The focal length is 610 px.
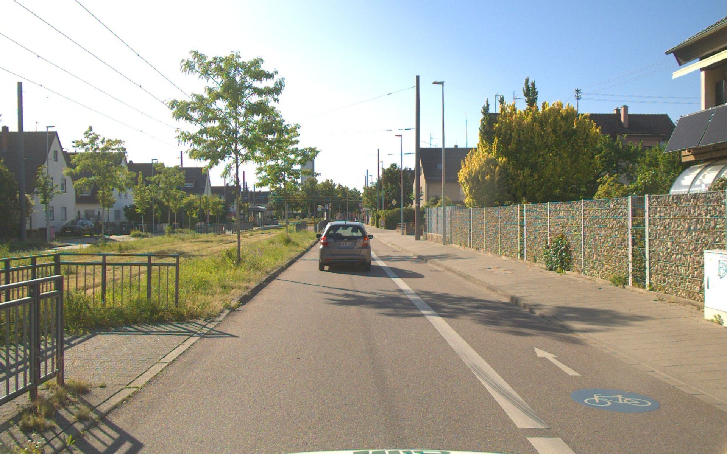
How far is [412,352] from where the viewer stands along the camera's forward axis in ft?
24.9

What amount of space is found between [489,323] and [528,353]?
2.11m

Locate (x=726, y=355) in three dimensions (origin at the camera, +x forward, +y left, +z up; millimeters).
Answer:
(7221, -4220, -1487)

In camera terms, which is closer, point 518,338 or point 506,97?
point 518,338

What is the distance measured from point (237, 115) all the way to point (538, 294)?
9283 mm

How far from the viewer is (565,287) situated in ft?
44.4

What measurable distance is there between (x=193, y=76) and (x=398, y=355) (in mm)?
12249

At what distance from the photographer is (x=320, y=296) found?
12943mm

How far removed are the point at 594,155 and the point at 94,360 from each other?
30.0m

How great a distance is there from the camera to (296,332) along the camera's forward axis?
8.81 meters

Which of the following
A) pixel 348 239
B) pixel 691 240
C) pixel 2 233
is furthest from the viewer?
pixel 2 233

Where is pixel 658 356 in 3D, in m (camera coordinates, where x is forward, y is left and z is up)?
(7.39, -3.49, -1.53)

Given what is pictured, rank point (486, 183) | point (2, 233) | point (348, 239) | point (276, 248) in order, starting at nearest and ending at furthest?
point (348, 239) < point (276, 248) < point (486, 183) < point (2, 233)

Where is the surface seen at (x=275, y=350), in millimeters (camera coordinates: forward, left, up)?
(7662, 1184, -1517)

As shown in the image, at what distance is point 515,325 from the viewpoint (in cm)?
969

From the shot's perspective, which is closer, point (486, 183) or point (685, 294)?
point (685, 294)

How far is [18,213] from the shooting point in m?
43.0

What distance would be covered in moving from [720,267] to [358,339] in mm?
5452

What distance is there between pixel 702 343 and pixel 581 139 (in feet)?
79.6

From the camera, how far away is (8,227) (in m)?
42.2

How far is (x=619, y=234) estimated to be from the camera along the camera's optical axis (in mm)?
13464

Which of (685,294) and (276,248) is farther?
(276,248)

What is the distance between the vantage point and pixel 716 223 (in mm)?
9968
